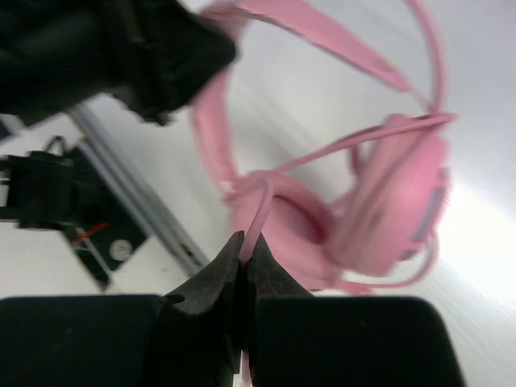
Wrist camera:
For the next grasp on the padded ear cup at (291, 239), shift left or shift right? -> right
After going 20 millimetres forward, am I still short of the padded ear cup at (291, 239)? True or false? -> true
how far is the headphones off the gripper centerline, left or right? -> 86 millimetres to the right
